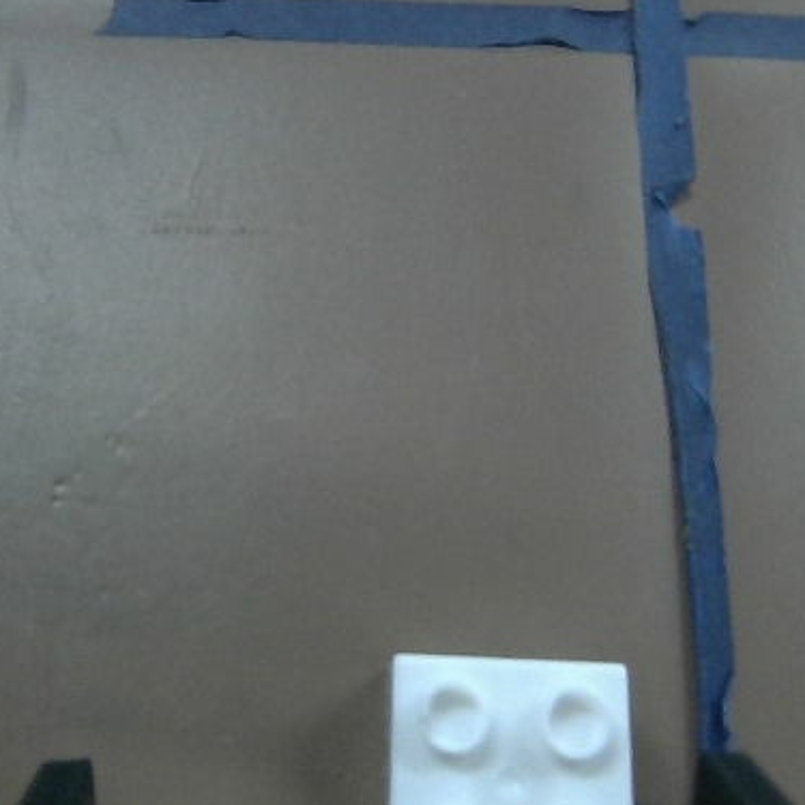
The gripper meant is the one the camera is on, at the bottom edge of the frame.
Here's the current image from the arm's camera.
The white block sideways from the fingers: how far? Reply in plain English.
I need to move sideways to line up with the white block, and the move is 0.5 inches right.
